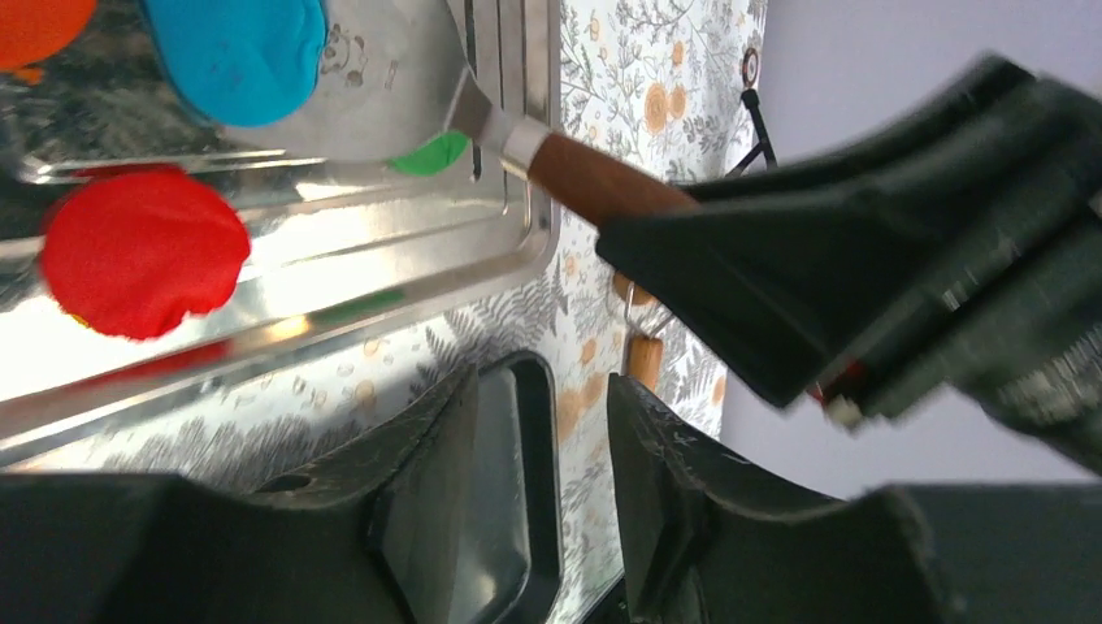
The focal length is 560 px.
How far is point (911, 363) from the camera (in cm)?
14.7
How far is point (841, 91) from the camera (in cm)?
60.7
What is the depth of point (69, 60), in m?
0.172
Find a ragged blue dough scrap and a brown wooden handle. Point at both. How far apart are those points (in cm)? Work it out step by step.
Ragged blue dough scrap: at (239, 46), depth: about 18.7 cm
Brown wooden handle: at (606, 191), depth: about 18.2 cm
Gap across the image: about 13.3 cm
Depth gap = 18.7 - 18.2 = 0.5 cm
Total distance = sqrt(gap across the image^2 + depth gap^2) = sqrt(13.3^2 + 0.5^2) = 13.3 cm
